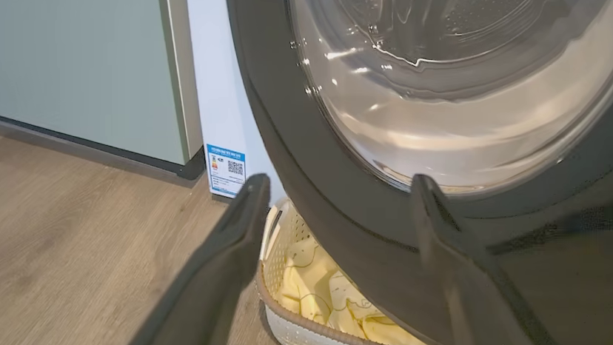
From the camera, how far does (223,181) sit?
0.662 meters

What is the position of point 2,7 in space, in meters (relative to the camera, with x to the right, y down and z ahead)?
(-0.438, -0.237, 0.520)

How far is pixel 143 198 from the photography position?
2.365 ft

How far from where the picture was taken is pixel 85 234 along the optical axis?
66.0 centimetres

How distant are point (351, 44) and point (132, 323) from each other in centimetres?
49.9

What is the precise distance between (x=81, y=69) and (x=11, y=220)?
312 millimetres

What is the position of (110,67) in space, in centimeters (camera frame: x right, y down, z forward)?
(-28.8, -15.5, 54.4)

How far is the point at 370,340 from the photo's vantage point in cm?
44.5

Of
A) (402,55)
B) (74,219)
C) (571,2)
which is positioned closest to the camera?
(571,2)

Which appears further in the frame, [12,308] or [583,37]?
[12,308]

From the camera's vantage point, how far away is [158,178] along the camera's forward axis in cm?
75.9

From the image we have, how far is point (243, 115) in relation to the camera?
0.545 metres

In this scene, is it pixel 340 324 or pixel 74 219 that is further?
pixel 74 219

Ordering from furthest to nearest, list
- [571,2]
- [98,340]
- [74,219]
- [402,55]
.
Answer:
1. [74,219]
2. [98,340]
3. [402,55]
4. [571,2]

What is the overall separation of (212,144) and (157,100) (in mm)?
107

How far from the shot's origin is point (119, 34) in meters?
0.498

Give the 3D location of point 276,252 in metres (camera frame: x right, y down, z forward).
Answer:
(-0.039, 0.108, 0.509)

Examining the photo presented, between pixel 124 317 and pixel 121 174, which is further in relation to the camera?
pixel 121 174

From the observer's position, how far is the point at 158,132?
2.021 ft

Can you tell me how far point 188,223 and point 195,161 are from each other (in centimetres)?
11.3

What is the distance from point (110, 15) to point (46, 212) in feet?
1.313

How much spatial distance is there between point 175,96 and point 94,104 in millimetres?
160

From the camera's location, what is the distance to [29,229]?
2.167 ft
